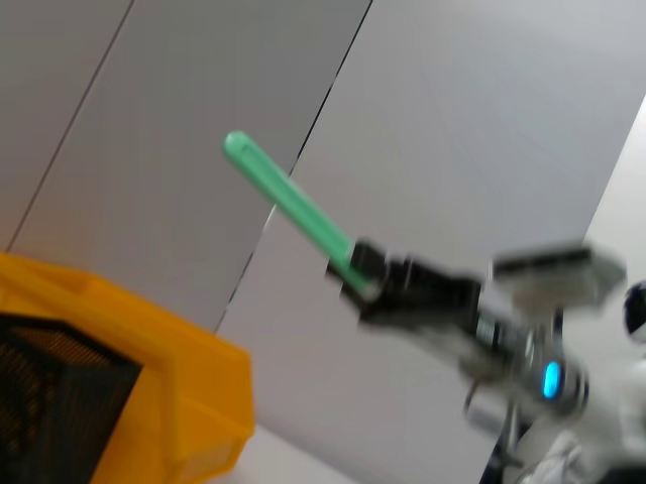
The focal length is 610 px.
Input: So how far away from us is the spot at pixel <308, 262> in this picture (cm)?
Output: Roughly 87.1 centimetres.
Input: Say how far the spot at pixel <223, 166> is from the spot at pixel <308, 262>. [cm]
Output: I get 20.8 centimetres.
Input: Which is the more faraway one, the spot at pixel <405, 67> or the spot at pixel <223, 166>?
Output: The spot at pixel <405, 67> is more distant.
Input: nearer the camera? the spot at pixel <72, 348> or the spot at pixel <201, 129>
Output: The spot at pixel <72, 348> is closer to the camera.
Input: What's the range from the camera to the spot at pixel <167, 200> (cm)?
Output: The camera is 66.4 centimetres from the spot at pixel <167, 200>.
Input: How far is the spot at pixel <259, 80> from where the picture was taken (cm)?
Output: It's 72.6 centimetres away.
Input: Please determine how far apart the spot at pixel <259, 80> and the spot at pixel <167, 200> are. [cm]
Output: Just about 18.5 centimetres.
